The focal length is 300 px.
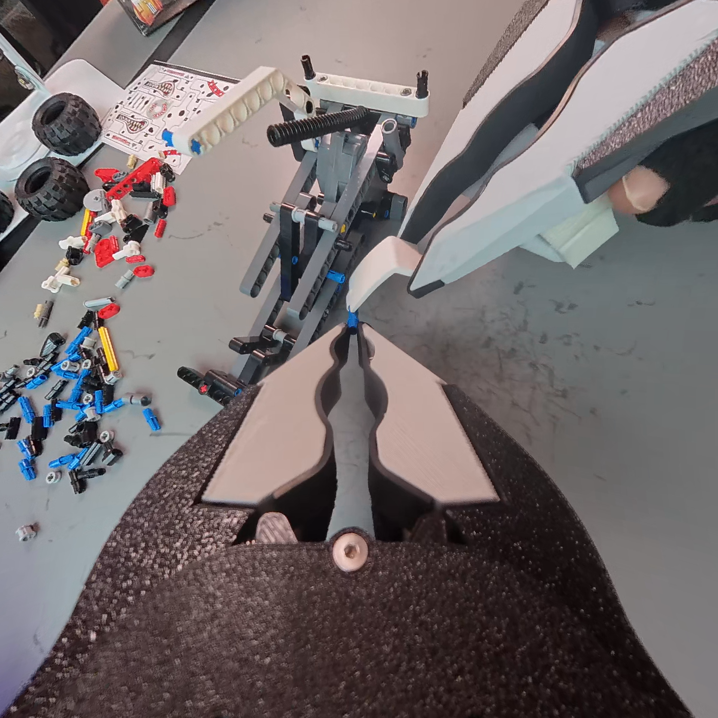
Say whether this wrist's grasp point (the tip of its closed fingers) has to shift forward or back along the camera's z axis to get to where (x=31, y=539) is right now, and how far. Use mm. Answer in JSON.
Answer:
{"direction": "forward", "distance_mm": 41}

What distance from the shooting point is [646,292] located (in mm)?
152

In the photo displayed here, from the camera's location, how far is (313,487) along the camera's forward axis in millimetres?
68

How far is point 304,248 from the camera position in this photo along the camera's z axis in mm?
157

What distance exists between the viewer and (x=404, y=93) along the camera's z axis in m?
0.144

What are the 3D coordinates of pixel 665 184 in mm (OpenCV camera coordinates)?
(90, -51, 88)

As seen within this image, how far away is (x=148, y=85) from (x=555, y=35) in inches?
14.77

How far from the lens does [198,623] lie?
0.143 ft

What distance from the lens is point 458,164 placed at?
0.124 m

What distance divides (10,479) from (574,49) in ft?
1.255

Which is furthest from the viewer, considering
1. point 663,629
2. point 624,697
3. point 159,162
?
point 159,162

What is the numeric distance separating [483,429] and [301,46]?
0.358 meters

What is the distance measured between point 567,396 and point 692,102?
4.46 inches

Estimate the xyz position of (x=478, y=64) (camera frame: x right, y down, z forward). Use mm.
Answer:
(86, -210, 215)

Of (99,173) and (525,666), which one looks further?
(99,173)

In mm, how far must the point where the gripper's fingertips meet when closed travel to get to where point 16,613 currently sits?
268

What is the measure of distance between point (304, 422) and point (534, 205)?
0.316 feet

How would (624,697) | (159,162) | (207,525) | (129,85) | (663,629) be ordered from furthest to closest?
1. (129,85)
2. (159,162)
3. (663,629)
4. (207,525)
5. (624,697)

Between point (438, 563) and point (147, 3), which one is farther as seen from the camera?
point (147, 3)

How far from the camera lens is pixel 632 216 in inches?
6.43

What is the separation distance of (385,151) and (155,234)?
0.195 metres

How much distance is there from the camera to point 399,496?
0.230 ft

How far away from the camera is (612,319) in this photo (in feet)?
0.500

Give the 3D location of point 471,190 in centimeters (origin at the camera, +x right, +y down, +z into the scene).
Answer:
(5.1, -7.7, 13.8)

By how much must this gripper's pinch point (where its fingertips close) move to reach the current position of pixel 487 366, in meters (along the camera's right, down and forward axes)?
(0.068, 0.018, 0.008)

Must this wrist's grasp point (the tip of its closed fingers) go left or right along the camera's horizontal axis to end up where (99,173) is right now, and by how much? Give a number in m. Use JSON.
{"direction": "left", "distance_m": 0.233}

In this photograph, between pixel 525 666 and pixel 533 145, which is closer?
pixel 525 666
